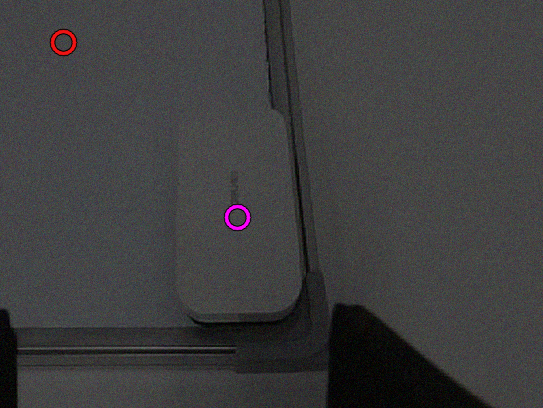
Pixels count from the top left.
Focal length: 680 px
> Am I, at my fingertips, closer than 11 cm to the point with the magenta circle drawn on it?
no
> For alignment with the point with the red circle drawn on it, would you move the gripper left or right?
To line up with the point with the red circle drawn on it, the gripper must shift left.
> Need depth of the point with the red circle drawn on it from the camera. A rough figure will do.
The z-distance from the camera to the point with the red circle drawn on it is 48 cm.
